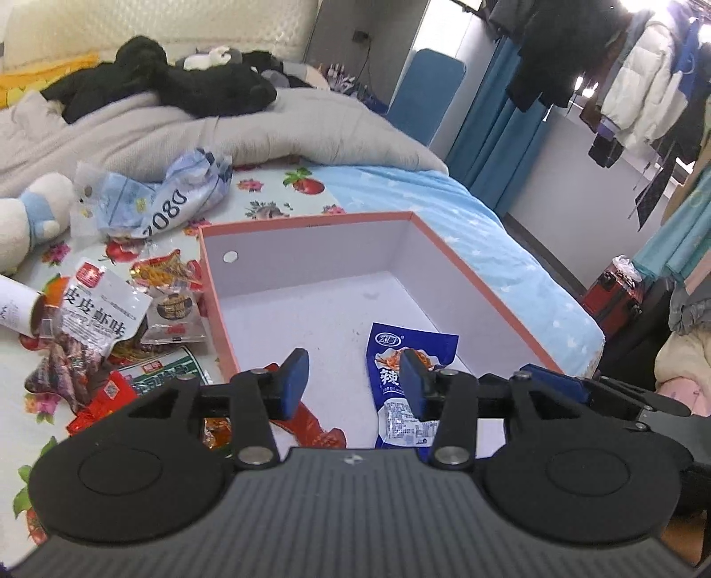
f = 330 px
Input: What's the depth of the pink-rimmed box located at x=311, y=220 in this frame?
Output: 40.8 cm.
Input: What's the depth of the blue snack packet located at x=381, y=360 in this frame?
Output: 39.4 cm.
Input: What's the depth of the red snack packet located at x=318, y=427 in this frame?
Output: 28.3 cm.
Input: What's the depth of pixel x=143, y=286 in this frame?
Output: 36.1 cm.
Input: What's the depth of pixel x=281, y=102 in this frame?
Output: 86.7 cm.
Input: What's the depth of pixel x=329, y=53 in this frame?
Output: 171.5 cm.
